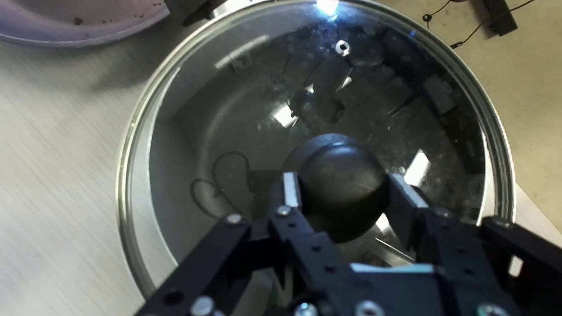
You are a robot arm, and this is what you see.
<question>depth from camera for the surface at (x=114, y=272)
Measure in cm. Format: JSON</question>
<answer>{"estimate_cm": 30.8}</answer>
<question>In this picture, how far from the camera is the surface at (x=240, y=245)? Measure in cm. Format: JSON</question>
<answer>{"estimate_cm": 10.6}</answer>
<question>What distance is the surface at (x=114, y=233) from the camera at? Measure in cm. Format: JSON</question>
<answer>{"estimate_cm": 31.0}</answer>
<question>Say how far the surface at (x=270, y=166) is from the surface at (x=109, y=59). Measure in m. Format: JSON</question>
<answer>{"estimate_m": 0.221}</answer>
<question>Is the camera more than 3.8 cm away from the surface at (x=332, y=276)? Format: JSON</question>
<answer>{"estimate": true}</answer>
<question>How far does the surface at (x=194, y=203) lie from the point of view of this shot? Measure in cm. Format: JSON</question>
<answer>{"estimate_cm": 21.7}</answer>
